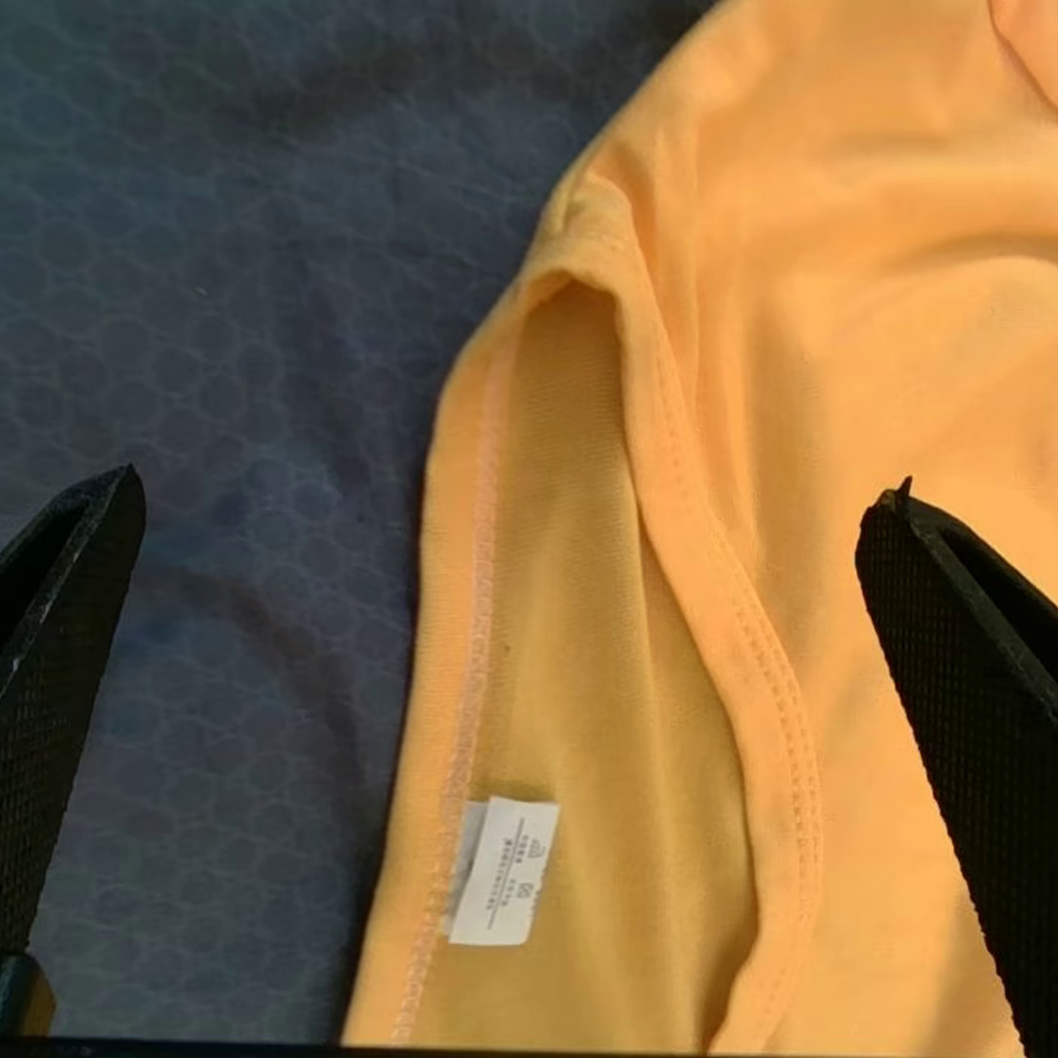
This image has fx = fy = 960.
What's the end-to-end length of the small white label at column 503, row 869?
About 2.3cm.
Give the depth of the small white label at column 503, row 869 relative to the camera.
The depth is 14.5cm.
